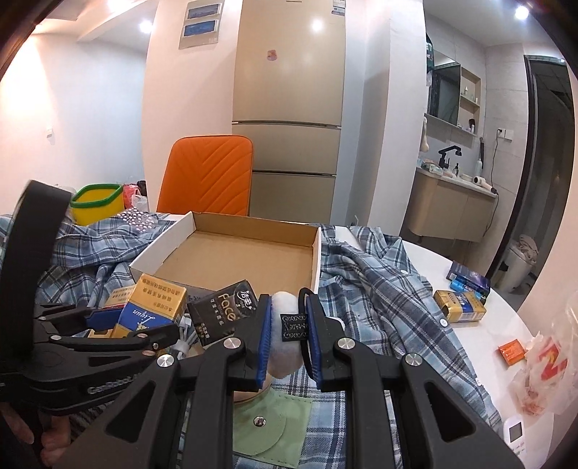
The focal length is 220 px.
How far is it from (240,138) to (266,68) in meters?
0.517

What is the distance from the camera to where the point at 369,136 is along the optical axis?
118.7cm

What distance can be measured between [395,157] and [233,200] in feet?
2.953

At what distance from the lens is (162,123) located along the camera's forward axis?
1.300 meters

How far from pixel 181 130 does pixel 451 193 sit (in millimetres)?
1879

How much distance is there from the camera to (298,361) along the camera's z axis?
0.099m

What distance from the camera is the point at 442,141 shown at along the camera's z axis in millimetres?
1303

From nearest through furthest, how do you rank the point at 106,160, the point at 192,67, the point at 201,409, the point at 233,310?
the point at 201,409, the point at 233,310, the point at 192,67, the point at 106,160

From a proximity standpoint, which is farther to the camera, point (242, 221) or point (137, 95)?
point (137, 95)

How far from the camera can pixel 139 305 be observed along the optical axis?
15.9 centimetres

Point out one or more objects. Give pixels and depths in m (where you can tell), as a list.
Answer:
- box [231, 255]: 0.341 m
- yellow bin [95, 204]
- white table [506, 325]
- blue plaid shirt [379, 289]: 0.254 m
- green pouch [271, 425]: 0.132 m
- black pack [226, 310]: 0.183 m

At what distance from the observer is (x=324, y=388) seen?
0.206ft

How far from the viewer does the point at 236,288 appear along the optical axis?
0.199 meters

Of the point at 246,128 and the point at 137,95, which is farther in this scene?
the point at 137,95

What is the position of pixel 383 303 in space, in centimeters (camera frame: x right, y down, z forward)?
(11.5, 7.3, 24.5)

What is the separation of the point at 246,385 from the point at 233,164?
0.634 m

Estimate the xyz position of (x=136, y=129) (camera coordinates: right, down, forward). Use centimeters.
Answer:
(-223.1, -167.0, 236.9)

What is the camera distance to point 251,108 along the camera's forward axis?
87.3 cm
